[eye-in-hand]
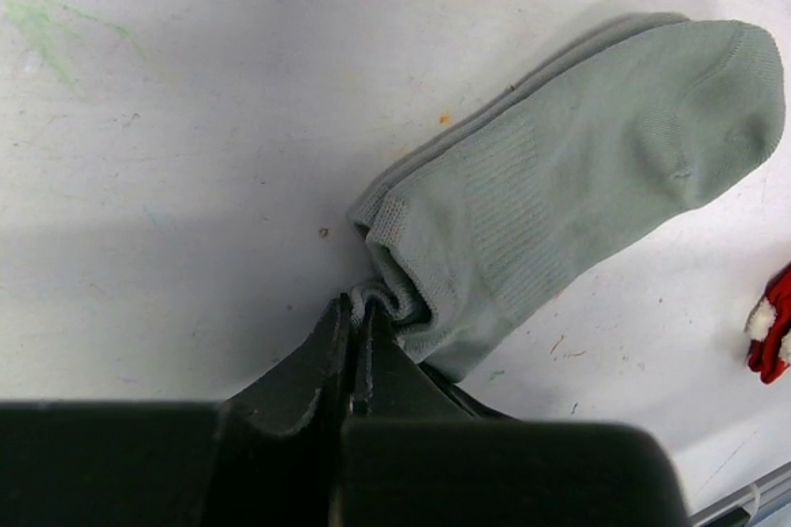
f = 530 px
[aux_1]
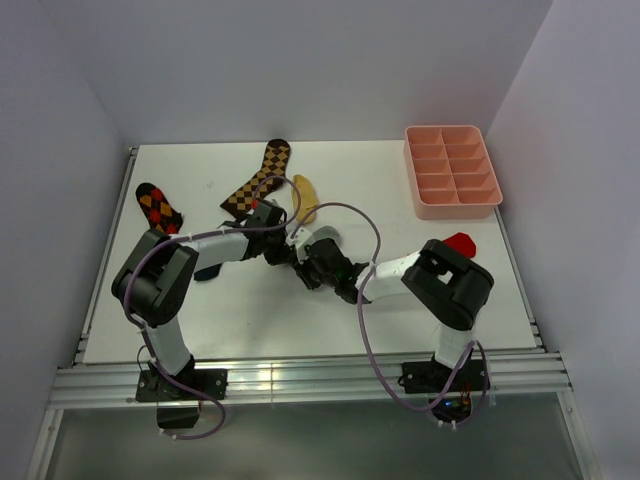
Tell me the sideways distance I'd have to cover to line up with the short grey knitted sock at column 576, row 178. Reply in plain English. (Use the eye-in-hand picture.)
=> Roughly 6.6 cm right for the short grey knitted sock at column 576, row 178.
